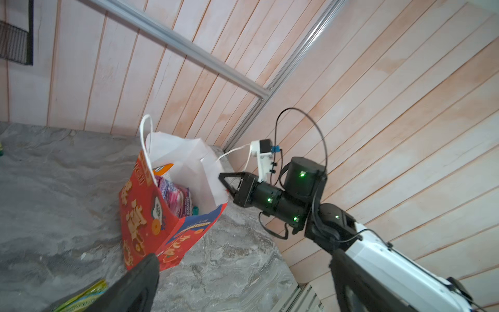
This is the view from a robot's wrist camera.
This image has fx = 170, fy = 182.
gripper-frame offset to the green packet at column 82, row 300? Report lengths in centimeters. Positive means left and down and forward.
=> [29.4, 26.6, 11.9]
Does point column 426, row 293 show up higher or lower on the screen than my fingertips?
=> Lower.
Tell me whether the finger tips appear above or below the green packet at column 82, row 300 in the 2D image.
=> Above.
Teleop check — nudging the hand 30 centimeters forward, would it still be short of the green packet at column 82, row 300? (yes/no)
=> No.
